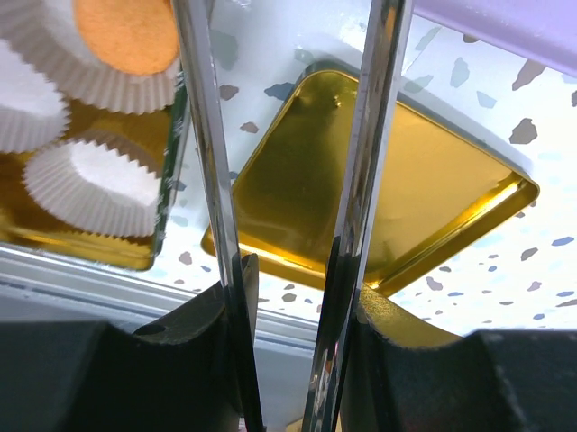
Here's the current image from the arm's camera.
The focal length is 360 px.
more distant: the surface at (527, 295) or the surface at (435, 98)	the surface at (527, 295)
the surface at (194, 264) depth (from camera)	312 mm
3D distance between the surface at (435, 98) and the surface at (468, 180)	71 mm
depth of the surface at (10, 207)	209 mm
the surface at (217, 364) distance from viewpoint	76 mm
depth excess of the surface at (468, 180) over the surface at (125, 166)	38 mm
